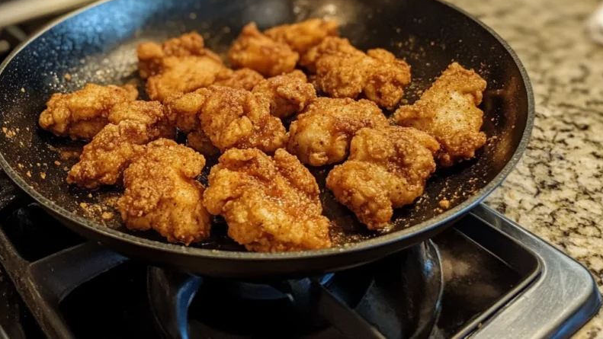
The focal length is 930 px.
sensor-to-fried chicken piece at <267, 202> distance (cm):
45.5
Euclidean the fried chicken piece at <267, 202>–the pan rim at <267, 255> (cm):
4.7
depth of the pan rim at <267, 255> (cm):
41.1
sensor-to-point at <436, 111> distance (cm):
51.4
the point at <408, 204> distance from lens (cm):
48.4
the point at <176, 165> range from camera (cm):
48.8
